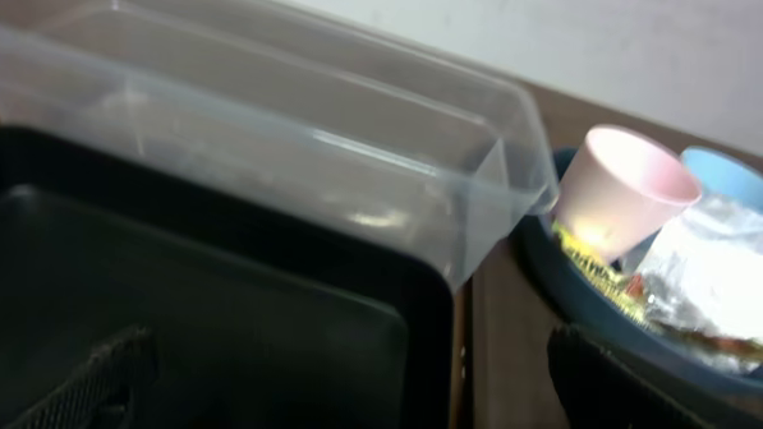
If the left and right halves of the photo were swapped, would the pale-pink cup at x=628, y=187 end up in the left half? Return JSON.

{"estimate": "yes"}

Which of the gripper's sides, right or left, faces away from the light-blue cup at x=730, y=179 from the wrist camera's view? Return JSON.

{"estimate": "left"}

